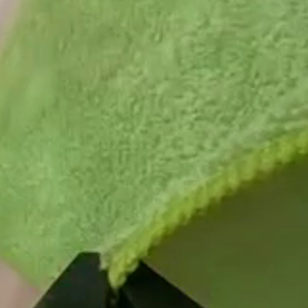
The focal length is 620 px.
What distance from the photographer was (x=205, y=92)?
215mm

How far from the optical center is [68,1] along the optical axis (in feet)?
0.81

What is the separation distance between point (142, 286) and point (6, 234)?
0.529ft

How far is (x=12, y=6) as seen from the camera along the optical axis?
0.26 meters

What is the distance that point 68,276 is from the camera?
92 mm

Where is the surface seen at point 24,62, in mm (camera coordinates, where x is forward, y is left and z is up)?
(251, 54, 38)

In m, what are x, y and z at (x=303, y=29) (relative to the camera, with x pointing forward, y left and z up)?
(0.207, -0.046, 0.039)

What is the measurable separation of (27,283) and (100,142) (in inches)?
2.47

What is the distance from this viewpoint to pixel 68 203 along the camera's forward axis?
228 millimetres

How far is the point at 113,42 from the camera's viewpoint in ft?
0.77

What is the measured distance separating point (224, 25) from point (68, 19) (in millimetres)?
65

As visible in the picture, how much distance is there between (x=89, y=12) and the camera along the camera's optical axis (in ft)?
0.80

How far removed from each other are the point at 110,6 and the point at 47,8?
31 mm

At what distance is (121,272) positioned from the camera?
0.313 feet

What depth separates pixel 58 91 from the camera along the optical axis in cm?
24.0

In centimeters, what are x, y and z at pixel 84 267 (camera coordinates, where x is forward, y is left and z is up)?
(9.7, 1.1, -1.8)
